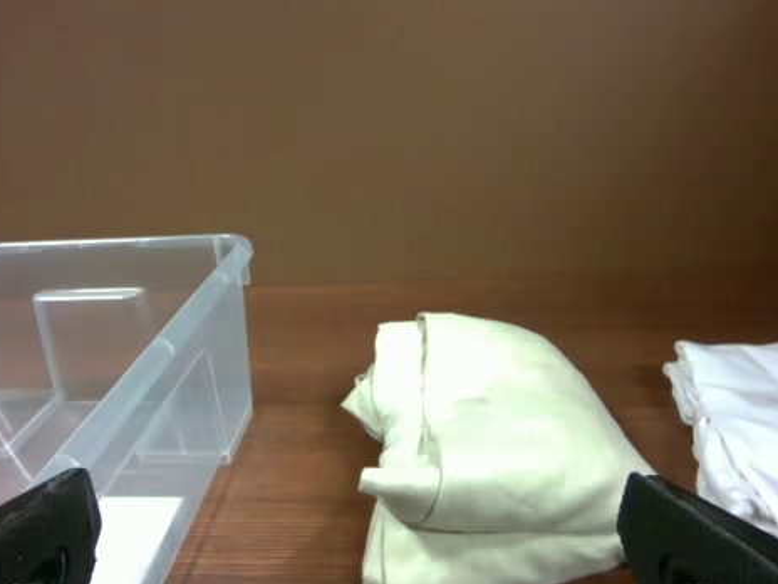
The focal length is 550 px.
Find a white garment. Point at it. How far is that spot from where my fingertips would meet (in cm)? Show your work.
Where the fingertips would meet: at (371, 498), depth ~ 9.5 cm
White garment: at (508, 457), depth ~ 26.8 cm
Ahead = object depth - fingertip depth = 26.8 - 9.5 = 17.3 cm
Right of the fingertips ~ 6.7 cm
Down from the fingertips ~ 4.3 cm
Straight-line distance = sqrt(ahead**2 + right**2 + down**2) = sqrt(17.3**2 + 6.7**2 + 4.3**2) = 19.0 cm
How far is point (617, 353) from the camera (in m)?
0.463
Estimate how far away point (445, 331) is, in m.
0.376
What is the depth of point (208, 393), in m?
0.330
